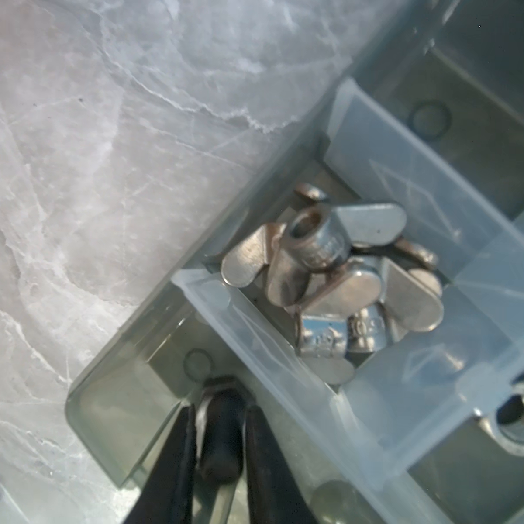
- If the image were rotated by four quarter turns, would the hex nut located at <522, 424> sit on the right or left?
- right
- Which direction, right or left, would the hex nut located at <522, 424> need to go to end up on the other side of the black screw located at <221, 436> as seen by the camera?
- left
